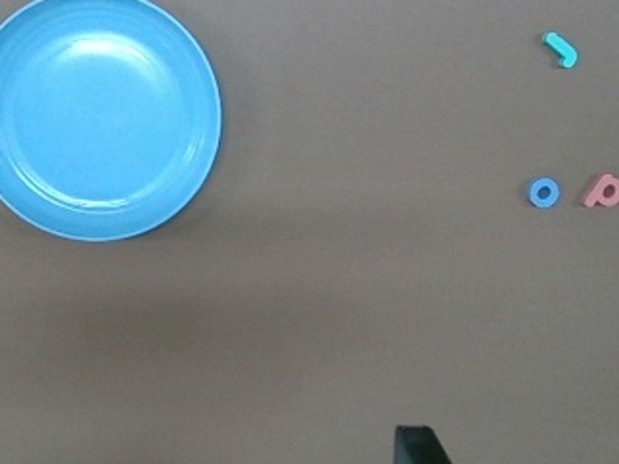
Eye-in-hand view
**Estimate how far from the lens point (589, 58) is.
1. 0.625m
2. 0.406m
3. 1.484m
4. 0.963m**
1.

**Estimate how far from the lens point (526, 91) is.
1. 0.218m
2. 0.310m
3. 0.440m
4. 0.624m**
4.

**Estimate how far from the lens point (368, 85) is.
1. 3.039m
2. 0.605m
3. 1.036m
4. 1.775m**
2.

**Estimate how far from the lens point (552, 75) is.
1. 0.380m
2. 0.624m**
2.

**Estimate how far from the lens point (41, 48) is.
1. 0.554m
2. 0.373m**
1.

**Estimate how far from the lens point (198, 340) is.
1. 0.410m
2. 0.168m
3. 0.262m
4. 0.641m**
4.

